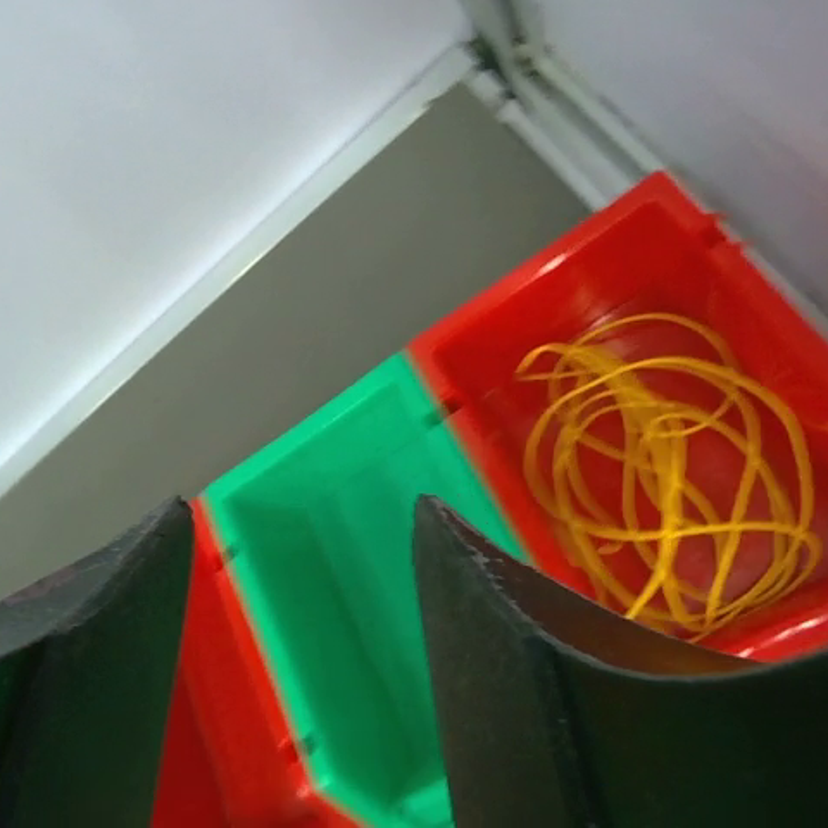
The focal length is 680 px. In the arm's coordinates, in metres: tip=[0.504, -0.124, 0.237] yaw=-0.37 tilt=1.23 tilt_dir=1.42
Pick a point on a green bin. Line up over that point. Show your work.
Green bin: pixel (337, 587)
Where the gripper would land: (526, 572)
Gap right in the image ≈ -0.102 m
Gap up in the image ≈ -0.004 m
Image right, in the arm's axes = (cos(yaw), sin(yaw)) = (cos(-0.37), sin(-0.37)) = (0.932, -0.362)
Image up, in the arm's axes = (-sin(yaw), cos(yaw)) = (0.362, 0.932)
Move = gap right · image right + gap up · image up = -0.102 · (0.932, -0.362) + (-0.004) · (0.362, 0.932) = (-0.097, 0.033) m
New position = tip + move = (0.504, -0.124) + (-0.097, 0.033) = (0.407, -0.091) m
Length of the move = √((-0.097)² + 0.033²) = 0.102 m
Lined up before moving (within 0.02 m)? 0.102 ≥ 0.02, so no
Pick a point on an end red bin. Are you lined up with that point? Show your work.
End red bin: pixel (630, 259)
Where the gripper would land: (526, 572)
Gap right in the image ≈ 0.065 m
Gap up in the image ≈ 0.121 m
Image right, in the arm's axes = (cos(yaw), sin(yaw)) = (cos(-0.37), sin(-0.37)) = (0.932, -0.362)
Image up, in the arm's axes = (-sin(yaw), cos(yaw)) = (0.362, 0.932)
Move = gap right · image right + gap up · image up = 0.065 · (0.932, -0.362) + 0.121 · (0.362, 0.932) = (0.104, 0.089) m
New position = tip + move = (0.504, -0.124) + (0.104, 0.089) = (0.608, -0.035) m
Length of the move = √(0.104² + 0.089²) = 0.137 m
Lined up (within 0.02 m)? 0.137 ≥ 0.02, so no
